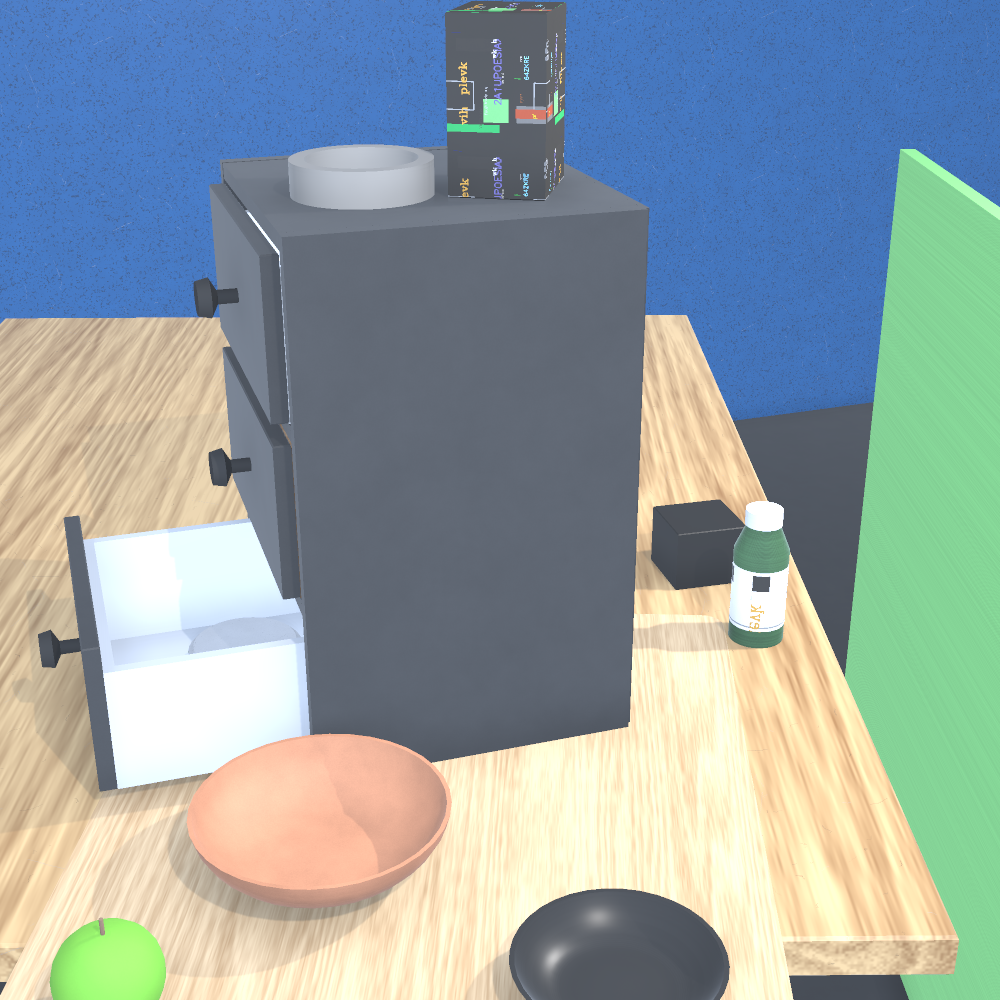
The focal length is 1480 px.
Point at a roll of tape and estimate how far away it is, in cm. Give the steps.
Location: (361, 182)
Opposite edges: (289, 179), (433, 174)
Apparent size = √((433 - 289)² + (179 - 174)²) = 144 px
Actual size ≈ 9.3 cm
Distance = focal length · actual size / apparent size = 1480 · 9.3 / 144 = 95.6 cm
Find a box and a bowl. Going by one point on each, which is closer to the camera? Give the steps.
Box: at (695, 543), depth ≈ 128.3 cm
Bowl: at (319, 819), depth ≈ 98.4 cm
Depths: 98.4 < 128.3
Closer to the camera: bowl
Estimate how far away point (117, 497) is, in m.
1.488
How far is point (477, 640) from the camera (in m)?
1.025
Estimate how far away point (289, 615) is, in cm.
122.5
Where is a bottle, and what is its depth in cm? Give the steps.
Location: (759, 578)
Opposite edges: (754, 647), (765, 501)
Apparent size = √((765 - 754)² + (647 - 501)²) = 146 px
Actual size ≈ 12.1 cm
Distance = focal length · actual size / apparent size = 1480 · 12.1 / 146 = 122.7 cm
